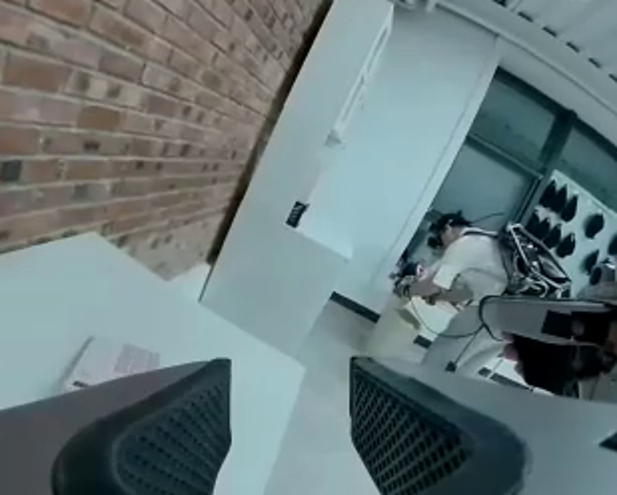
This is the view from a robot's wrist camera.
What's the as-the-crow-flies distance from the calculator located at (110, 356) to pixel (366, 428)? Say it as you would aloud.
Forty-three centimetres.
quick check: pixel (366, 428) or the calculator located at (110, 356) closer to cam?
Pixel (366, 428).
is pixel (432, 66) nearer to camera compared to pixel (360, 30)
No.
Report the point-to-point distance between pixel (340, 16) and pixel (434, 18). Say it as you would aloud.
One hundred forty-nine centimetres.
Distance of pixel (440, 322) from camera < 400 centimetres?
Yes.
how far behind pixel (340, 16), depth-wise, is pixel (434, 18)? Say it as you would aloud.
Eighty-five centimetres.
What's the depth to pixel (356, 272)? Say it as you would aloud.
Two hundred sixty centimetres.
